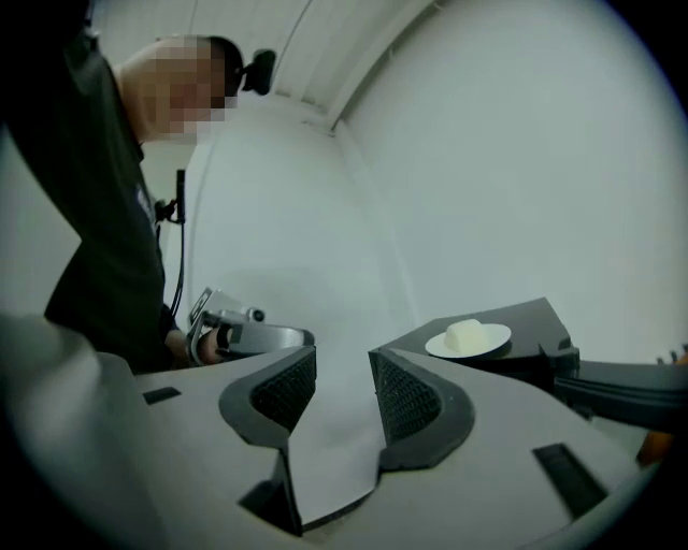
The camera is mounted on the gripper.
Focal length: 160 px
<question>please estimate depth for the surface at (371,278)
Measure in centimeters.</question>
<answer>Its depth is about 86.8 cm.</answer>
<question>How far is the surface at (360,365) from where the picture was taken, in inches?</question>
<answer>Somewhere near 26.5 in.</answer>
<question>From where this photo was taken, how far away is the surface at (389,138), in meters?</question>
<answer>Roughly 0.836 m from the viewpoint.</answer>
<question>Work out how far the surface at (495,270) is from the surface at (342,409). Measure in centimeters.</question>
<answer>approx 83.7 cm</answer>
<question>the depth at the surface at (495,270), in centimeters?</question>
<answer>Its depth is about 49.2 cm.</answer>
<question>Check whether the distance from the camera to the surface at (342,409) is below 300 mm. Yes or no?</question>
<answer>no</answer>
